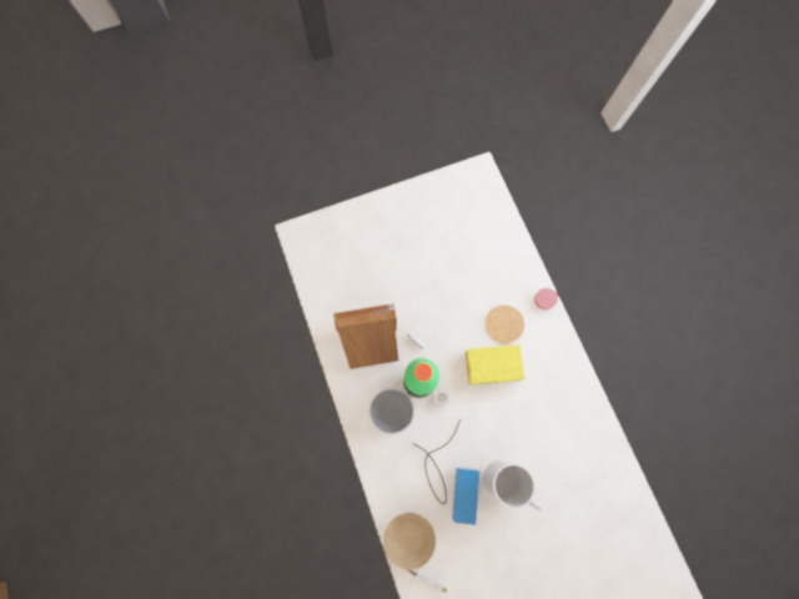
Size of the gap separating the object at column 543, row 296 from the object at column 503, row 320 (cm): 4.0 cm
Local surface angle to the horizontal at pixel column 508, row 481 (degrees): 0°
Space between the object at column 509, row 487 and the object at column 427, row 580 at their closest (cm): 18.9 cm
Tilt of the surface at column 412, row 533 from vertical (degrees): 90°
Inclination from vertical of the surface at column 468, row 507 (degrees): 90°
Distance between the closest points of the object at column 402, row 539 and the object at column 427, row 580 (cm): 2.1 cm
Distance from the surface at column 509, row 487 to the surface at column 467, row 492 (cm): 9.9 cm
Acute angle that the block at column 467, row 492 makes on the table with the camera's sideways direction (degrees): 84°
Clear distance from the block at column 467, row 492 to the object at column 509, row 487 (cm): 1.5 cm
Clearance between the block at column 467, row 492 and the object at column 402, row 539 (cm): 4.1 cm
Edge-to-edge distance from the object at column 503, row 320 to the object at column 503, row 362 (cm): 0.9 cm
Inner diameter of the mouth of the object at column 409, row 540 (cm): 9.9 cm
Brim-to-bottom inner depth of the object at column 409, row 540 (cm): 3.2 cm
